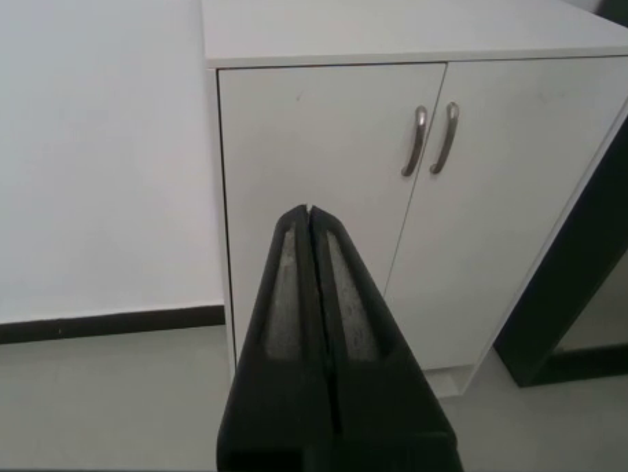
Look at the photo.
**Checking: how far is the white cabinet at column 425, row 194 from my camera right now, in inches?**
The camera is 25.1 inches from the white cabinet at column 425, row 194.

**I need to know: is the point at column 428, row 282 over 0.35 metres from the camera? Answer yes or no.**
Yes.

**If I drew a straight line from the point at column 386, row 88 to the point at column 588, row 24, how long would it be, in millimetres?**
Looks like 325 millimetres.

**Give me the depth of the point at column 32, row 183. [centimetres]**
80.4 centimetres.

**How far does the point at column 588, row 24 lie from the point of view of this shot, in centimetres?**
63.0 centimetres.

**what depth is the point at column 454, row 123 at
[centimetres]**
55.9 centimetres from the camera.

